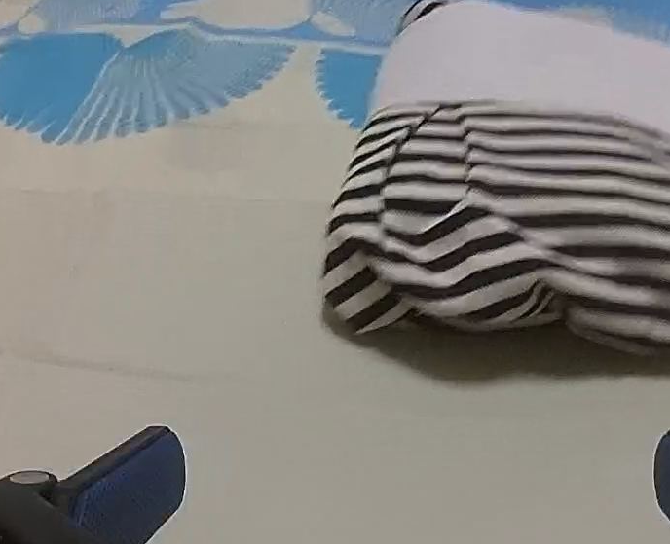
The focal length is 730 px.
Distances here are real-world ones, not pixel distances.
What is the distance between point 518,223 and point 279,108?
250mm

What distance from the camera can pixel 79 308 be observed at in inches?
15.12

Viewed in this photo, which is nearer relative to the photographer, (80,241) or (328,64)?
(80,241)

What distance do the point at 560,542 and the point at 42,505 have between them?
253 millimetres

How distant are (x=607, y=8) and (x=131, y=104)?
49.0 centimetres

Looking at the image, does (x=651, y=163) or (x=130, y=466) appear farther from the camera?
(x=651, y=163)

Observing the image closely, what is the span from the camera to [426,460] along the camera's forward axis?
0.317 meters

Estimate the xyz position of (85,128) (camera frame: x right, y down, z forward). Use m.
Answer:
(-0.185, -0.103, 0.506)

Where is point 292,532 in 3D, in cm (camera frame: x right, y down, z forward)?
(-2.0, 11.0, 29.4)

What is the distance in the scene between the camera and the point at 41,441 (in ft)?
1.061

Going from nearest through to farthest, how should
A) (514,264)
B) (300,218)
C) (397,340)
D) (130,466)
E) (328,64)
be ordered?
(130,466)
(514,264)
(397,340)
(300,218)
(328,64)

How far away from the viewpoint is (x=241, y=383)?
0.349m

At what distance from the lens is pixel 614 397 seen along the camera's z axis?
337 mm

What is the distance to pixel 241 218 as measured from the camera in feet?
1.432

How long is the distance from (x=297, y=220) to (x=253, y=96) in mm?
149

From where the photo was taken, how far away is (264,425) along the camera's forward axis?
33.2cm

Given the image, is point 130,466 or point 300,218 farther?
point 300,218

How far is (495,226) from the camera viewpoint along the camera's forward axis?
323mm

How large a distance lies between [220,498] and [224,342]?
0.089 meters

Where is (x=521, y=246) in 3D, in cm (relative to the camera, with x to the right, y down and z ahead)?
(8.4, -1.1, 32.0)

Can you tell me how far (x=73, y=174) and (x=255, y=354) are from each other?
204 millimetres

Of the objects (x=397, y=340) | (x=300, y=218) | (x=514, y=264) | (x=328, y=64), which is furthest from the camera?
(x=328, y=64)

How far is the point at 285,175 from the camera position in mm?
467
